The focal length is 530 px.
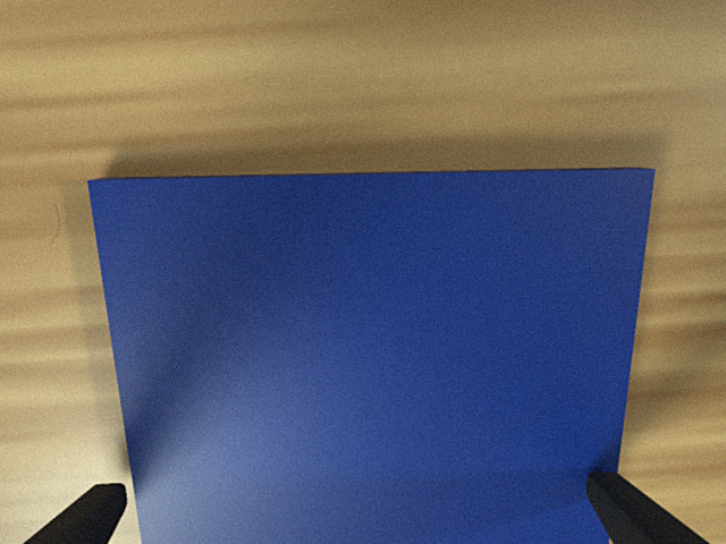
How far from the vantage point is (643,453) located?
0.095 metres

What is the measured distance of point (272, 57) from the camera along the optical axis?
76 millimetres

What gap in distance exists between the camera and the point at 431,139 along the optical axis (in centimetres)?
8.0

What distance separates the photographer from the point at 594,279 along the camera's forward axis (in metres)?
0.081

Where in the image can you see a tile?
(372, 350)

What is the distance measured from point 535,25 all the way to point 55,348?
89mm

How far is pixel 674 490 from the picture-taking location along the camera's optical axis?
9.8cm

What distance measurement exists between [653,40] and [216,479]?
0.096 meters

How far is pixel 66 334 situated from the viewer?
8.5 centimetres

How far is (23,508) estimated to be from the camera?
0.093 m

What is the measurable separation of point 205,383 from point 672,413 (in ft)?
0.262

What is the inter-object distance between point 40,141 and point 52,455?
5.3 cm

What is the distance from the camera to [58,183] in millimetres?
79

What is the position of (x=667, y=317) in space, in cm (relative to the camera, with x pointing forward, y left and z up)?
(8.9, -5.1, -0.8)

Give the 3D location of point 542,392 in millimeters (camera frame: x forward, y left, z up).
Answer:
(86, -29, -20)
